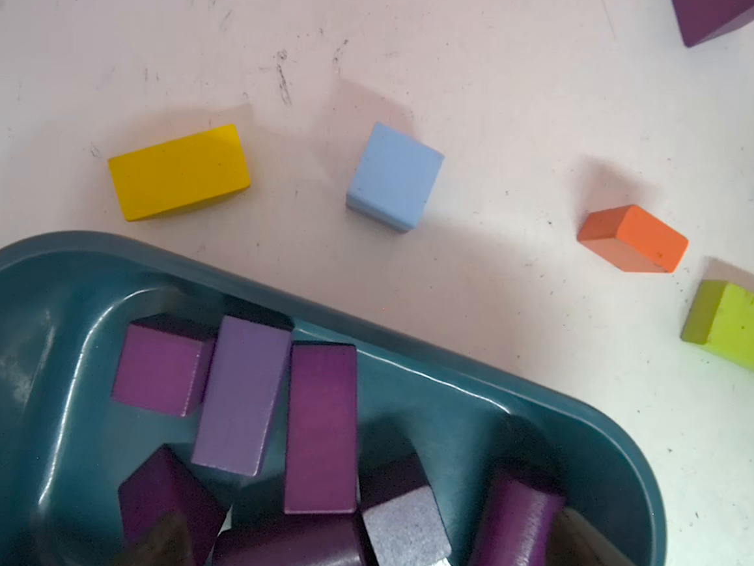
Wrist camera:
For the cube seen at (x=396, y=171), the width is 3 cm.
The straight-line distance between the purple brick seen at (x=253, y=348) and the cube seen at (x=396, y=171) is 9 cm.
